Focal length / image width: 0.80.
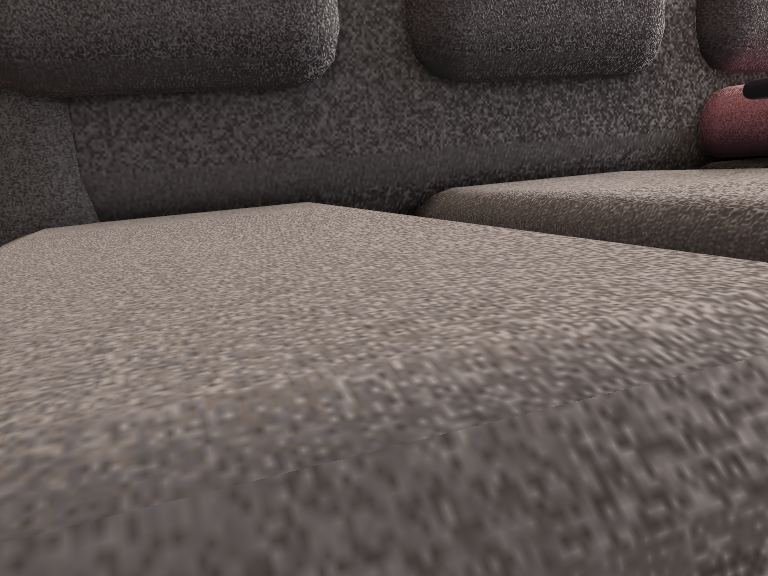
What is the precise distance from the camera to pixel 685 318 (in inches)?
8.84

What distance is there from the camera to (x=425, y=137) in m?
1.18

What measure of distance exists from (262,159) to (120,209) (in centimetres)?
25.1

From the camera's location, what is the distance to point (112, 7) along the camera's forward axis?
2.955 feet

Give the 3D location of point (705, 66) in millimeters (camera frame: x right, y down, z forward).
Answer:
(730, -503, 1396)

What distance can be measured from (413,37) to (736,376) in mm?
1058

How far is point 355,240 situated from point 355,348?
1.001 feet

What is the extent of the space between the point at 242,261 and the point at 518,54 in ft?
2.99

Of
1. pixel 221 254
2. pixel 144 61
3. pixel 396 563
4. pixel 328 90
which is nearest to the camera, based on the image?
pixel 396 563

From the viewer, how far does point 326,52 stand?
41.52 inches

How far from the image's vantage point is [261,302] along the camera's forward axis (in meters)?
0.30

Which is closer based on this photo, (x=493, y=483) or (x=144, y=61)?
(x=493, y=483)

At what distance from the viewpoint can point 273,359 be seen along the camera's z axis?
0.21m

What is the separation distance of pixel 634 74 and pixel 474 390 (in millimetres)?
1352

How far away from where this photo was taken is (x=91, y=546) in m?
0.13

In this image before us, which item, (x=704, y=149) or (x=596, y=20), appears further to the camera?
(x=704, y=149)

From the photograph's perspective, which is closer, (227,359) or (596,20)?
(227,359)

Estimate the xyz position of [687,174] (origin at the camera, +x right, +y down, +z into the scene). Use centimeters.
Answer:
(52.6, -19.7, 106.6)

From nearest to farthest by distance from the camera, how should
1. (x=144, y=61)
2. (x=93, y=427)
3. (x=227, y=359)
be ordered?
1. (x=93, y=427)
2. (x=227, y=359)
3. (x=144, y=61)

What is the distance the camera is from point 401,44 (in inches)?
44.73

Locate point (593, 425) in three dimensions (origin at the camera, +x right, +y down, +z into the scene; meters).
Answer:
(0.059, 0.039, 0.174)

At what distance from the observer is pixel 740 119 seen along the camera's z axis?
132.2cm

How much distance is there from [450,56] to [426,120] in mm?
122
